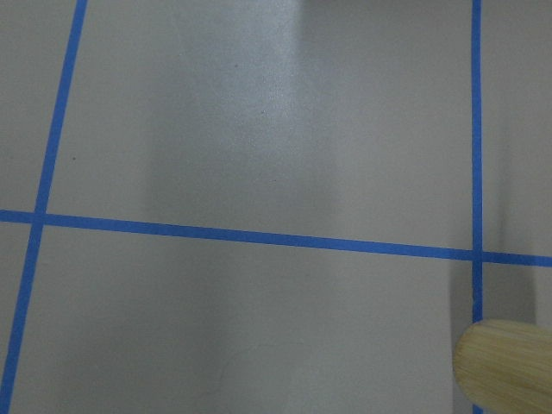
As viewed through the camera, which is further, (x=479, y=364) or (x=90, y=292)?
(x=90, y=292)

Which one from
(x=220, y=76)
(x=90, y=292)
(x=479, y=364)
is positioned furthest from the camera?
(x=220, y=76)

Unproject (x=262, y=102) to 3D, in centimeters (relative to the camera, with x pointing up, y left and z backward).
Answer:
(10.0, 1.4, -38.4)

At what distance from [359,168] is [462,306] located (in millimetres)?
159

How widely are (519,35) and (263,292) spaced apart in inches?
14.85

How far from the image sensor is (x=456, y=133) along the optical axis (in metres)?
0.395

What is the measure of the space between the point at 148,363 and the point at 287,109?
0.852 feet

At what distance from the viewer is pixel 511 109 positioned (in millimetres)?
404

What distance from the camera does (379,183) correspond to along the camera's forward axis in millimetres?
380

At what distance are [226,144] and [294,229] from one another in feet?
0.336

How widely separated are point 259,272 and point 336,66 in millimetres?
216

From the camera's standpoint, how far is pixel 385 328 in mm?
358

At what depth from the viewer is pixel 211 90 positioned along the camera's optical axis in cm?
38.2

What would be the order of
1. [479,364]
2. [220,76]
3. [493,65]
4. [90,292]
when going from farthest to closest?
[493,65] → [220,76] → [90,292] → [479,364]

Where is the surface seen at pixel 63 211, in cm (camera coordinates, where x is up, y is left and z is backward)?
(-0.5, 18.9, -35.2)

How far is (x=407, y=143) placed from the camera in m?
0.389

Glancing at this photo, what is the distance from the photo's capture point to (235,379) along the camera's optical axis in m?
0.341

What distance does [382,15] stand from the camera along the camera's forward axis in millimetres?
410

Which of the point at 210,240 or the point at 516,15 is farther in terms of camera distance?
the point at 516,15

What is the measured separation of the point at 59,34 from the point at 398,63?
0.331m

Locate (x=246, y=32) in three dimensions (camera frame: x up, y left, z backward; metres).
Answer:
(0.172, 0.031, -0.395)

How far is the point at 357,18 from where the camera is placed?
408mm

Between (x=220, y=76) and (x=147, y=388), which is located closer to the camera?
(x=147, y=388)
